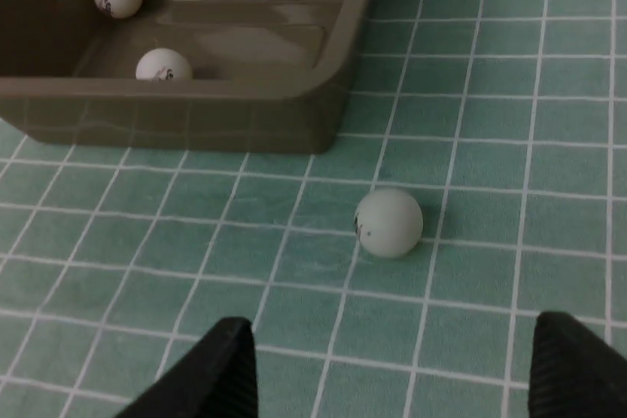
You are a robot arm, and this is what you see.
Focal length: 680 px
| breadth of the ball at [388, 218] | 4cm |
